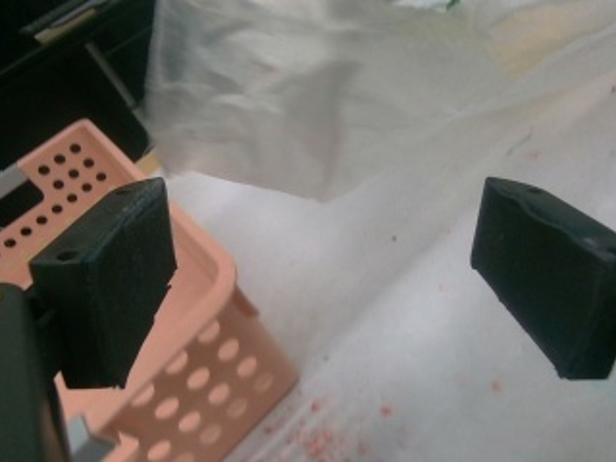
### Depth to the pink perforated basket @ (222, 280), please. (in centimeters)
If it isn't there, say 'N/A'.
14.2 centimeters

